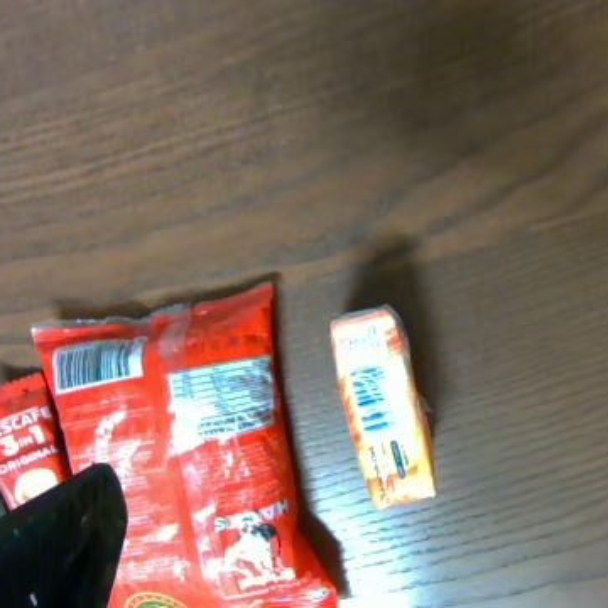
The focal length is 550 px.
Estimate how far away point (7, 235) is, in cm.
26.5
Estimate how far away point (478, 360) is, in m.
0.257
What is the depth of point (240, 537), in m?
0.231
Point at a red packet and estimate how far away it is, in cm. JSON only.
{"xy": [9, 412], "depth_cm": 25.0}
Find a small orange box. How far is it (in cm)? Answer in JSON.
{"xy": [377, 387], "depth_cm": 20.7}
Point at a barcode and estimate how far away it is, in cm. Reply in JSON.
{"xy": [92, 363], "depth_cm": 23.7}
